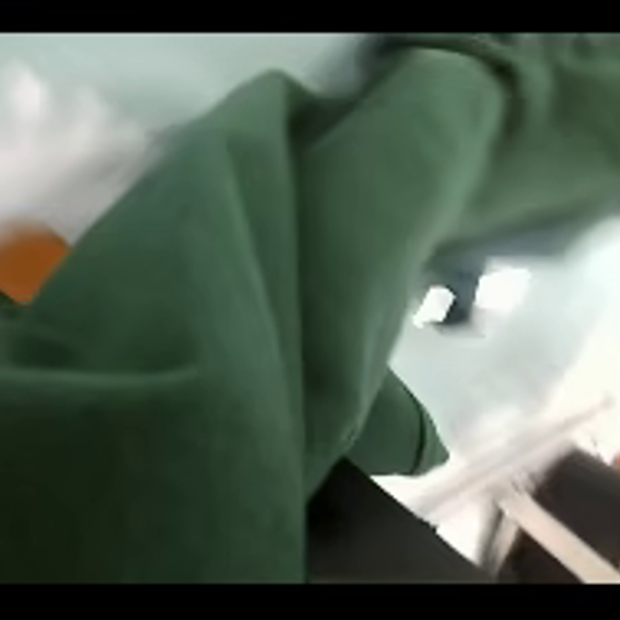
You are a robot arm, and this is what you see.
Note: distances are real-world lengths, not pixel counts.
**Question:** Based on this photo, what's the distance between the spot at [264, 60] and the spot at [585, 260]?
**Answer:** 386 millimetres.

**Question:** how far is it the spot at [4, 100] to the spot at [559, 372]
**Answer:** 521 millimetres.

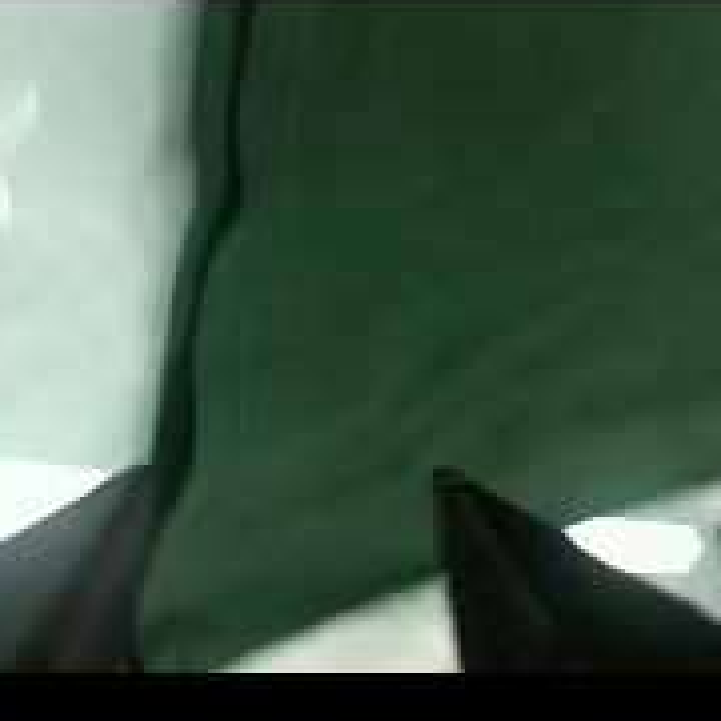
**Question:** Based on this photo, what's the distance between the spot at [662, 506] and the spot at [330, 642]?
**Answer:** 200 millimetres.

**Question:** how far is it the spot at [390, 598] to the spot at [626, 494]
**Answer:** 137 millimetres.

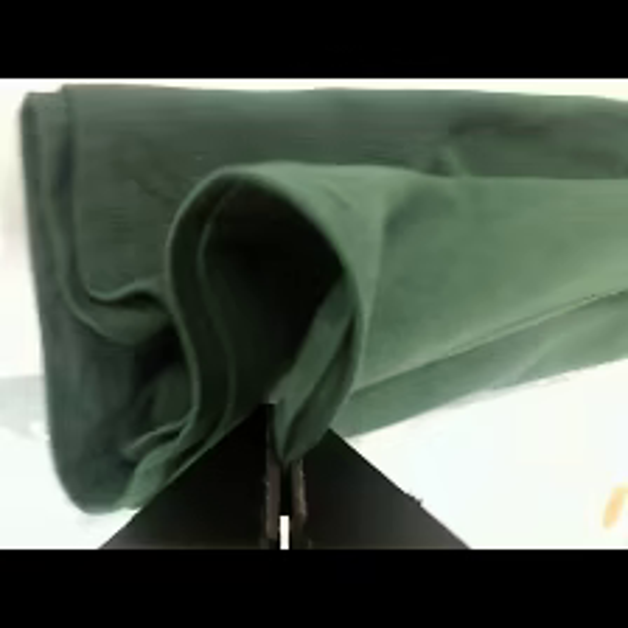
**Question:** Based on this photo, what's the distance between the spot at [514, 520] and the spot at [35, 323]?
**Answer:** 319 millimetres.

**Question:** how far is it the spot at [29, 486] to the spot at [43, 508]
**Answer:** 9 millimetres.

